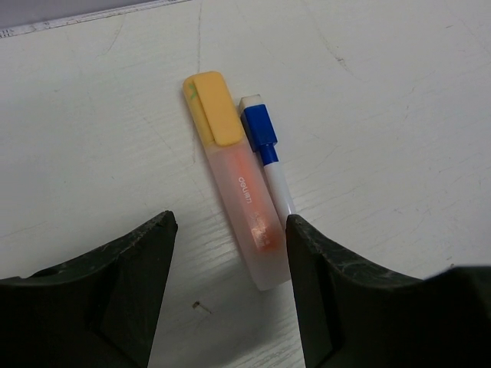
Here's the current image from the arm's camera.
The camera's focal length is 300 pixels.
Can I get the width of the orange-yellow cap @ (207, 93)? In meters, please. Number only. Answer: 0.023
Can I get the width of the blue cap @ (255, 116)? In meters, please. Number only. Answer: 0.015
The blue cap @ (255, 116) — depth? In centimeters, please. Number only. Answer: 16.3
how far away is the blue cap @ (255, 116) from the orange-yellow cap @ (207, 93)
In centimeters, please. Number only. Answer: 2.8
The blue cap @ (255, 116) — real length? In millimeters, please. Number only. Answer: 39
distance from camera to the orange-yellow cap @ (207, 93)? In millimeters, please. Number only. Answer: 157
